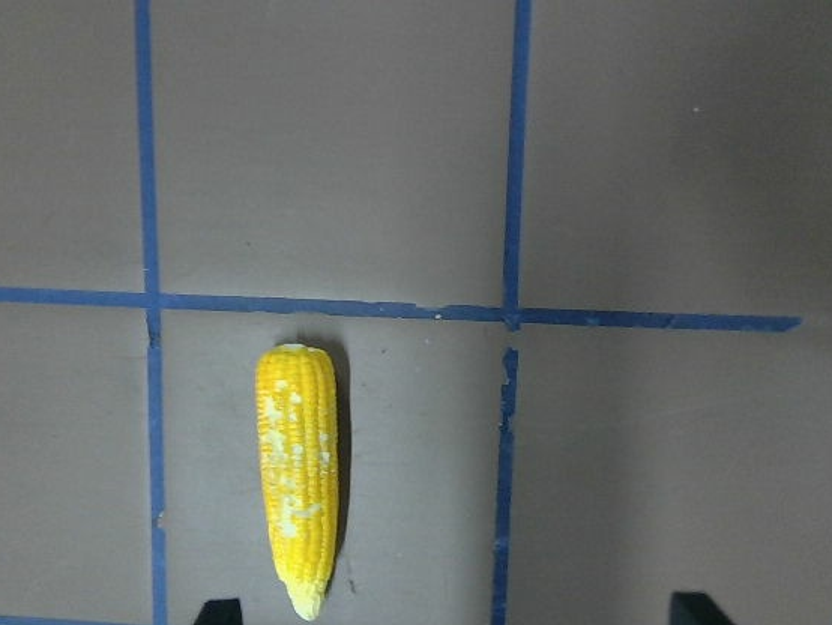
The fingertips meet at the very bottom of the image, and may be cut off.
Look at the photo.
camera to the corn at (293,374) distance pls
1. 93cm 2. 44cm 3. 194cm
2

The corn, relative to the gripper: left side or right side?
1. left 2. right
1

I'd like to know the vertical offset, gripper frame, from my fingers' line to the corn. A rough figure will do.
2cm up

